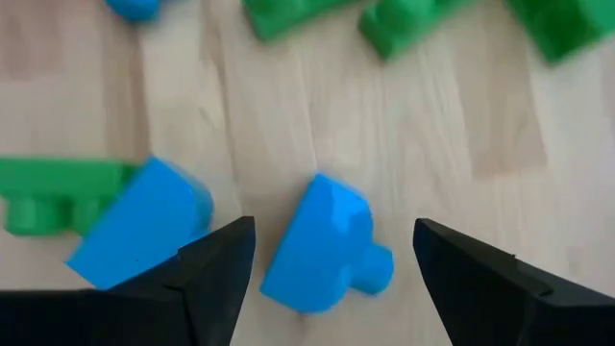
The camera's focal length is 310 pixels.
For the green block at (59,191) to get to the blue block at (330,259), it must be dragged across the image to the right.
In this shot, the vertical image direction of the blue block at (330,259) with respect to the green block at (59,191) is down.
